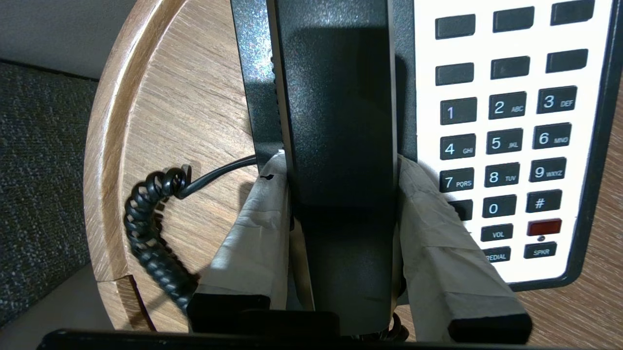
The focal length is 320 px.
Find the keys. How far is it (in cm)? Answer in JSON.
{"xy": [506, 141], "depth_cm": 13.9}
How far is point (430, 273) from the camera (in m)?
0.064
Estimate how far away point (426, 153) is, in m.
0.138
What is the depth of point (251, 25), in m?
0.095
